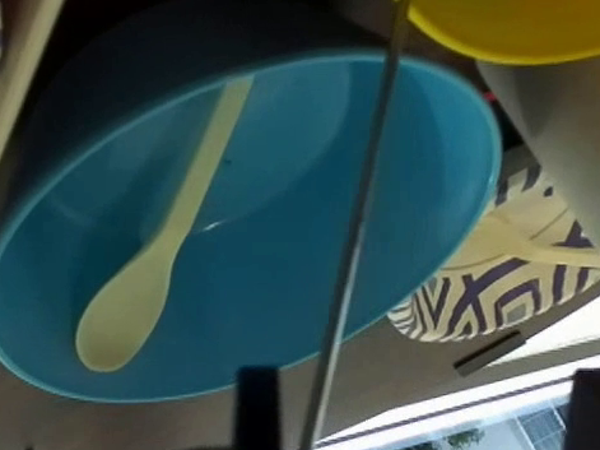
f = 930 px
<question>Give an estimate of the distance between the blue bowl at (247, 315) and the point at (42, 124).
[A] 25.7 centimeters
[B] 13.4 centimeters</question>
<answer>B</answer>
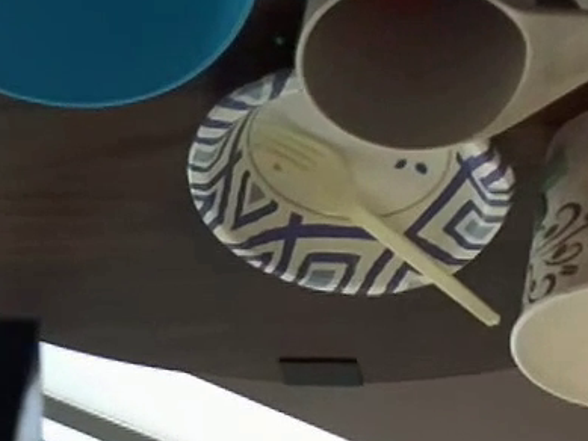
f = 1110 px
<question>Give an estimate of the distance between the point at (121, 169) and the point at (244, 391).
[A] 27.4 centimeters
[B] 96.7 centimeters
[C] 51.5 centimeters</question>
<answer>C</answer>
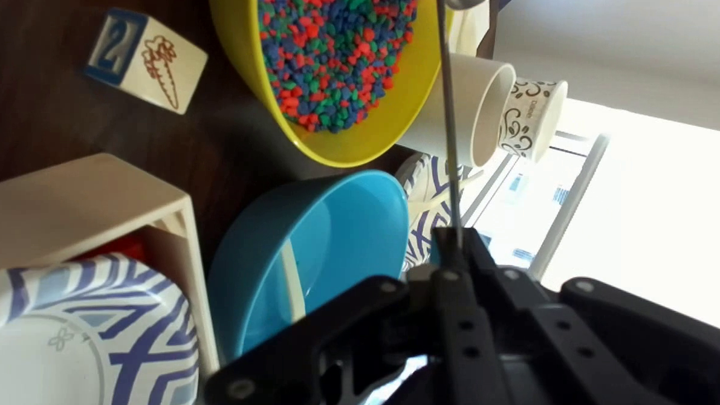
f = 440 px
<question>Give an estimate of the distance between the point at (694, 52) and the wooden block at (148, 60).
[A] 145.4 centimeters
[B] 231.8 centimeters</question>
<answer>A</answer>
